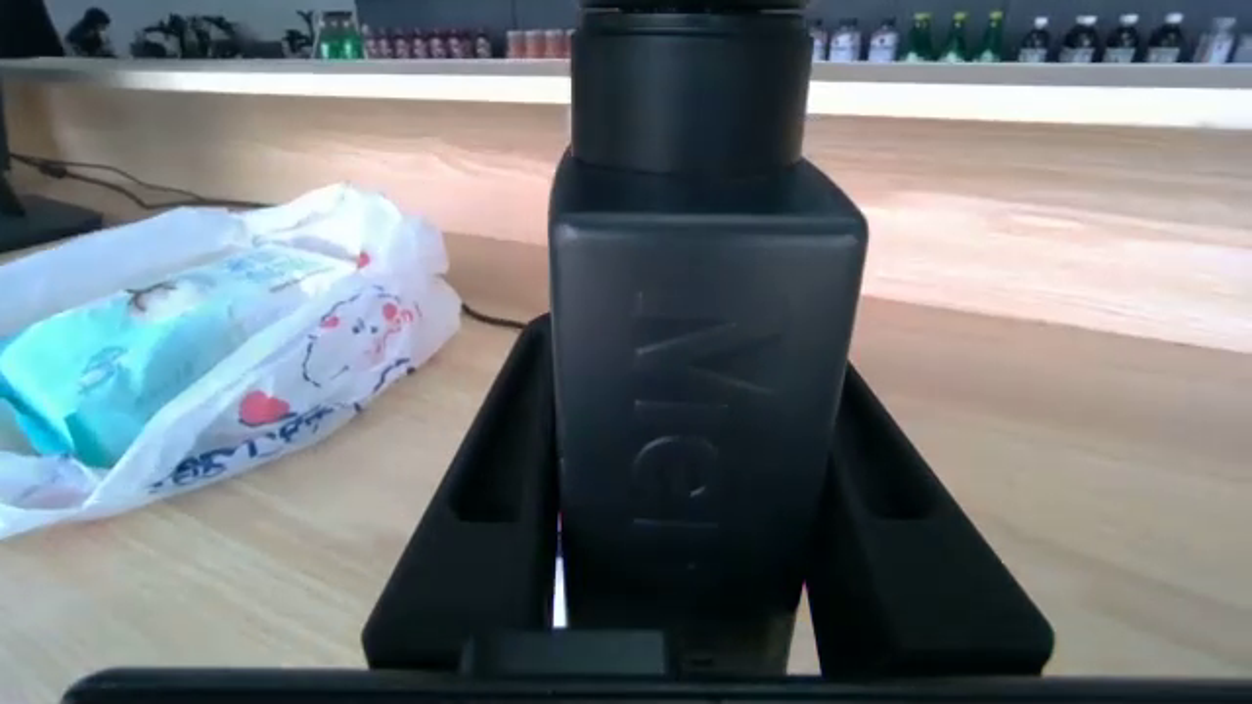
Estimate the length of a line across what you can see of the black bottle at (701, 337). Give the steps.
True size ≈ 3.4 cm
Edges: (554, 337), (849, 337)
Apparent size = 849 − 554 = 295 px
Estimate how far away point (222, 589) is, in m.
0.269
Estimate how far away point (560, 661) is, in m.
0.058
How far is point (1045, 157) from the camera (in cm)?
41.8
